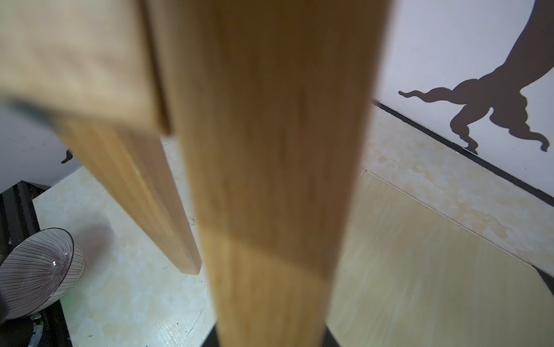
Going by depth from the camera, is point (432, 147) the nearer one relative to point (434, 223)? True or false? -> False
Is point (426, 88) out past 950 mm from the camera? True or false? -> False
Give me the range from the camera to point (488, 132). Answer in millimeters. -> 385 mm
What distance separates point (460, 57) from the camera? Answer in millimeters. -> 356 mm
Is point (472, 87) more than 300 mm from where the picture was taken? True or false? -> True
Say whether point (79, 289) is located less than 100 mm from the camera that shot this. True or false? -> False
